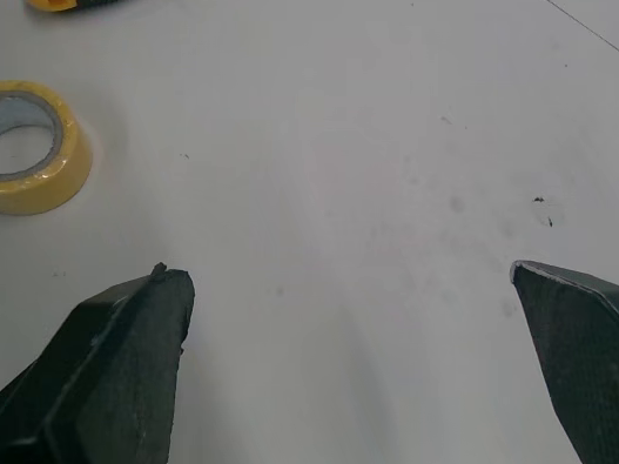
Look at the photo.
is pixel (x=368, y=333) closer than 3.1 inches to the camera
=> no
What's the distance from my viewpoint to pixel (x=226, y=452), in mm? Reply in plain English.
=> Relative to the camera, pixel (x=226, y=452) sits at a depth of 145 millimeters.
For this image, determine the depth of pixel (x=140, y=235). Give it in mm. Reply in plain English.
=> Looking through the camera, pixel (x=140, y=235) is about 167 millimeters away.
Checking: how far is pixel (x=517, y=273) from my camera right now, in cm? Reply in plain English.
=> The range from the camera to pixel (x=517, y=273) is 9.8 centimeters.
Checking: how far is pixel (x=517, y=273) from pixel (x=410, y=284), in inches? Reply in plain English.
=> The vector from pixel (x=517, y=273) to pixel (x=410, y=284) has a length of 3.1 inches.
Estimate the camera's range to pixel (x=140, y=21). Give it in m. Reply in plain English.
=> The distance from the camera to pixel (x=140, y=21) is 0.198 meters.
